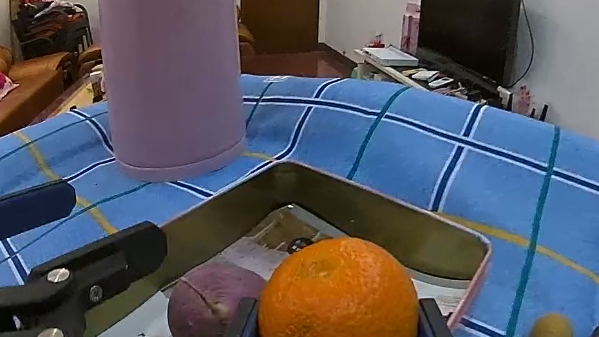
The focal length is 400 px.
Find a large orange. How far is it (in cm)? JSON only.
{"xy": [338, 307], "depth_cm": 9.5}
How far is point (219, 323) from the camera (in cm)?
14.5
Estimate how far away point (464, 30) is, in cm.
170.1
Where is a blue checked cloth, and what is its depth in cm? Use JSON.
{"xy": [596, 238], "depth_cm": 24.9}
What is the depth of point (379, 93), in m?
0.37
